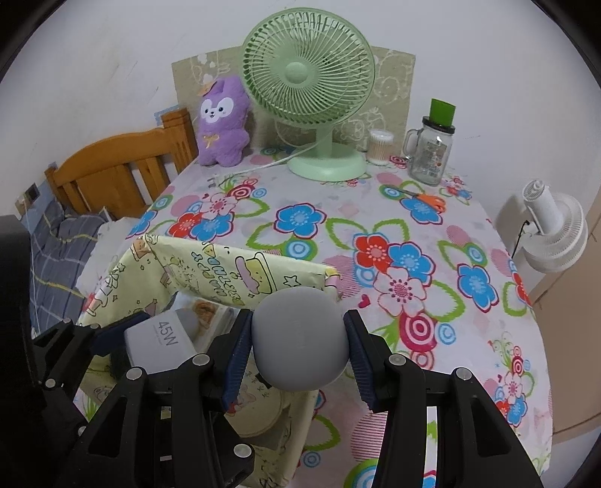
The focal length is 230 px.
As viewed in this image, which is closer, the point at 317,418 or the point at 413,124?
the point at 317,418

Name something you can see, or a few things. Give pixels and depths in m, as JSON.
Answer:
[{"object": "grey ball", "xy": [299, 338], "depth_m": 0.102}]

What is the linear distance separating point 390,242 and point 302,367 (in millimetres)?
263

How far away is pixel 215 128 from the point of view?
425 millimetres

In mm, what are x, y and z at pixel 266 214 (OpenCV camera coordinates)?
(-52, -68, 361)

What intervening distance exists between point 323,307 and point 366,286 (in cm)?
16.9

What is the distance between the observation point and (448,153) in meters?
0.367

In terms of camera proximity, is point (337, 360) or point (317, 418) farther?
point (317, 418)

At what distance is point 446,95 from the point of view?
14.54 inches

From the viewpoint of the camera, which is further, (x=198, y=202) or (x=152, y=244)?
(x=198, y=202)

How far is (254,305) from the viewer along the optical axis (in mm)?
211

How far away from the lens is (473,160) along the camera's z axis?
0.475 meters

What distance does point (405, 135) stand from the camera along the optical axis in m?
0.479

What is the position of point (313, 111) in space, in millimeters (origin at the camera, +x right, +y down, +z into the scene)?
(23, -223, 305)

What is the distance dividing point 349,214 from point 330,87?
0.657ft

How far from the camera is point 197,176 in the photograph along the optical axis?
1.523 feet

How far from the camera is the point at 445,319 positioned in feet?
0.746

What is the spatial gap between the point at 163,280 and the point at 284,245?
16.2 centimetres
